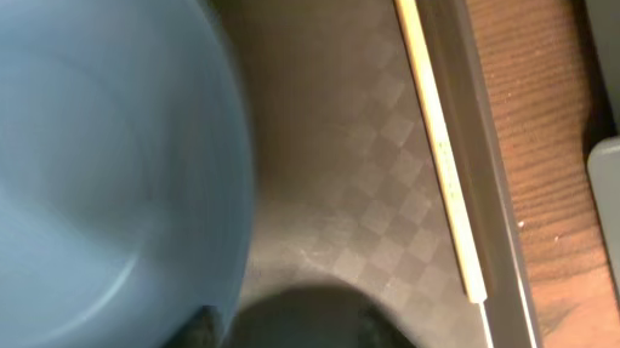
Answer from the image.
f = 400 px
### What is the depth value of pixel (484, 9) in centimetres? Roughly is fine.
roughly 19 cm

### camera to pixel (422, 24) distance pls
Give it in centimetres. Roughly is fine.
roughly 18 cm

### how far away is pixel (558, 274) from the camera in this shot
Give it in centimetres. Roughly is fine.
roughly 19 cm

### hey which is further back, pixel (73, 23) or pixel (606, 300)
pixel (606, 300)

